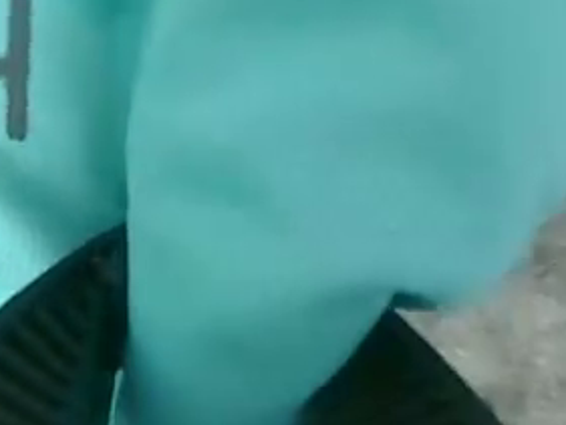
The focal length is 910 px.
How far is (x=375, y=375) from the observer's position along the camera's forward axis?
0.104m

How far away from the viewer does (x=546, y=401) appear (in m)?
0.138

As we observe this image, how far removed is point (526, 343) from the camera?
5.25 inches

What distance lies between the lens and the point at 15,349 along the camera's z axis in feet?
0.338

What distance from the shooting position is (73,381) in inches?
3.99

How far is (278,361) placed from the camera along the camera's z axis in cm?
11.4

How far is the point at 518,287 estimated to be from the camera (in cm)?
12.9
